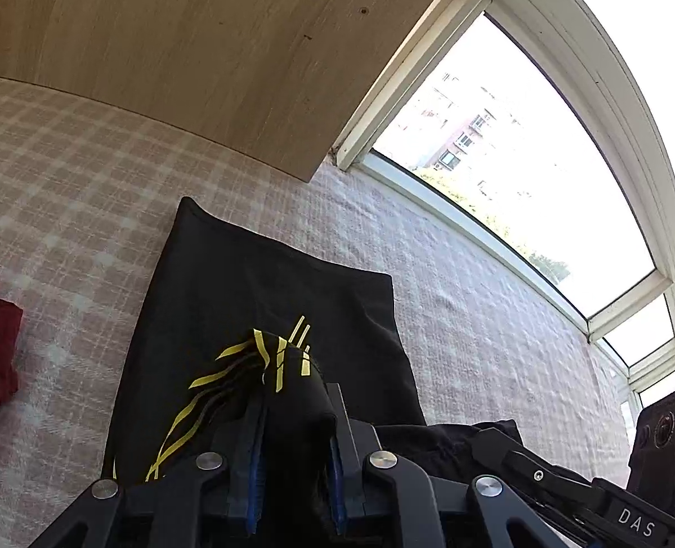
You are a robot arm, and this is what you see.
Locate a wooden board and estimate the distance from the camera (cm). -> (190, 28), 26.1 centimetres
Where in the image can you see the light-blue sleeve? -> No light-blue sleeve in view, so I can't say.
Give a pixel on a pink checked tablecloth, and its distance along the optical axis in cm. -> (49, 186), 19.9 centimetres
